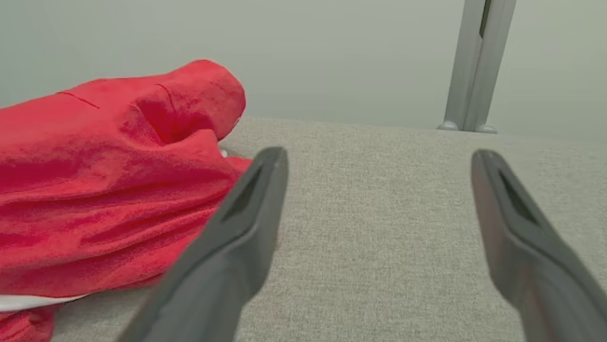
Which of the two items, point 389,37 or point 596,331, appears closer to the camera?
point 596,331

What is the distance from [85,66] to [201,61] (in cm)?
53.9

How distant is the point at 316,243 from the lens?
312 mm

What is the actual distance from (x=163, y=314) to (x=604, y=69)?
0.827m

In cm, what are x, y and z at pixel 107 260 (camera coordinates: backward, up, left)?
(-25.8, -4.7, 10.3)

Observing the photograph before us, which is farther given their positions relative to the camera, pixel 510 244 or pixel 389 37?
pixel 389 37

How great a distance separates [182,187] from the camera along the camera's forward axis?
0.925ft

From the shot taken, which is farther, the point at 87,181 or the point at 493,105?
the point at 493,105

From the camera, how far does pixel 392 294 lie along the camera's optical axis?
27.5 centimetres

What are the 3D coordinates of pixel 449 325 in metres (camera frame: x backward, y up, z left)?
(-0.256, -0.088, -0.083)

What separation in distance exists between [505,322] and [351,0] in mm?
556

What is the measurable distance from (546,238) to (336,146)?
1.159ft

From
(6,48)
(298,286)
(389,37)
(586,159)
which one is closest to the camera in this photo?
(298,286)

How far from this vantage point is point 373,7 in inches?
26.98

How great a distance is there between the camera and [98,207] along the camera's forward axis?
25.9cm

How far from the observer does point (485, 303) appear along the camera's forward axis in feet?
0.877

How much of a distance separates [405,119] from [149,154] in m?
0.588

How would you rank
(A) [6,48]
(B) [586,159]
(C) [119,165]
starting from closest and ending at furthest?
(C) [119,165] < (B) [586,159] < (A) [6,48]

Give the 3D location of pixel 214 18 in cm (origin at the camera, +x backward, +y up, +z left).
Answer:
(-72.7, 24.4, 13.9)

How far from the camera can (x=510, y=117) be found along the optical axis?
2.476 feet

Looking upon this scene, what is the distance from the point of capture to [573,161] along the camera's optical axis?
0.416 m

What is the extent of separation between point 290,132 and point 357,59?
0.327 meters

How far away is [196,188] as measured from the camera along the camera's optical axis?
0.288 metres
